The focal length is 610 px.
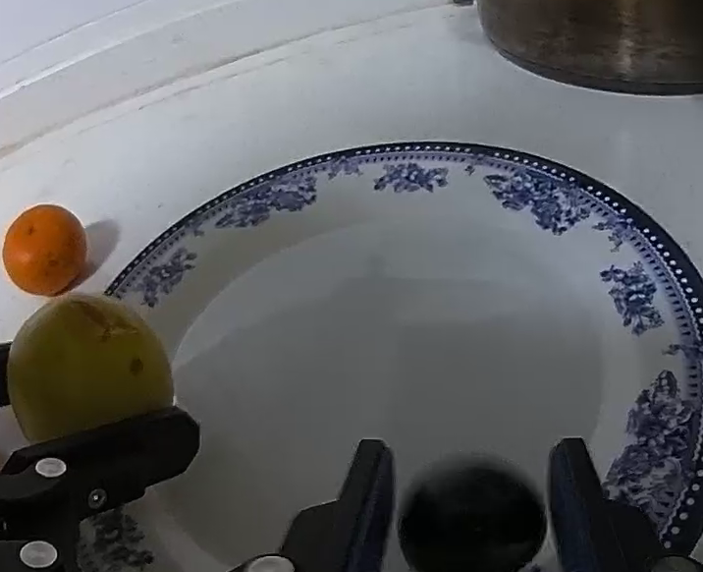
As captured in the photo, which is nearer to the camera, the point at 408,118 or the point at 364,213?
the point at 364,213

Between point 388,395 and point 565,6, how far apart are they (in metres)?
0.219

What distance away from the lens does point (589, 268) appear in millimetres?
187

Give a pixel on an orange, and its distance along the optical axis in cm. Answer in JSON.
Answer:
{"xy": [45, 250], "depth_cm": 23.8}

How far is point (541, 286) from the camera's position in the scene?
192 millimetres

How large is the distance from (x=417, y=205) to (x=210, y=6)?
0.256 meters

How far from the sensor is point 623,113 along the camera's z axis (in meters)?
0.269

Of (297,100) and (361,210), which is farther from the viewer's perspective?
(297,100)

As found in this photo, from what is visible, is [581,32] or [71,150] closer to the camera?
[581,32]

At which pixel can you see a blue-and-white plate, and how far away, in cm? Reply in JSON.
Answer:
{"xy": [678, 307], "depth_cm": 16.1}

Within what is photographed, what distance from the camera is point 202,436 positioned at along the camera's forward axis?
0.180m

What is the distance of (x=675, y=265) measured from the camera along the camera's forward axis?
171 millimetres

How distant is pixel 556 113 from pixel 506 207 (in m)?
0.094

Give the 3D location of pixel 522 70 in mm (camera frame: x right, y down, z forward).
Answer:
(93, -123, 318)

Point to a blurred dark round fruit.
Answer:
(472,528)

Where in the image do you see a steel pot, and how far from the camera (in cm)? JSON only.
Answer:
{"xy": [620, 12], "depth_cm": 25.6}

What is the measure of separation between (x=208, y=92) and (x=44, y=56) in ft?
0.449

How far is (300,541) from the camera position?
8.5 cm

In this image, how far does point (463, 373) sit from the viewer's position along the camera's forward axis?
0.579 ft

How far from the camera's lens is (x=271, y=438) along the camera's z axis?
175 millimetres

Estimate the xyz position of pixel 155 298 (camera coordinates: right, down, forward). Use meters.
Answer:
(-0.075, 0.004, 0.222)
